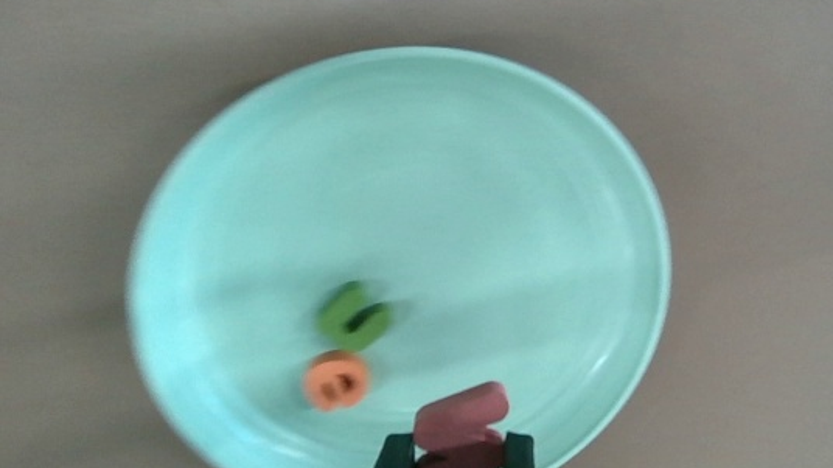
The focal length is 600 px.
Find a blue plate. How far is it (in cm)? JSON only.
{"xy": [443, 176], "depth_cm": 22.9}
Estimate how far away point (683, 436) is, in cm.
31.5
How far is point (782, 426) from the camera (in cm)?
32.8
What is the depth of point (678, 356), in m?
0.294
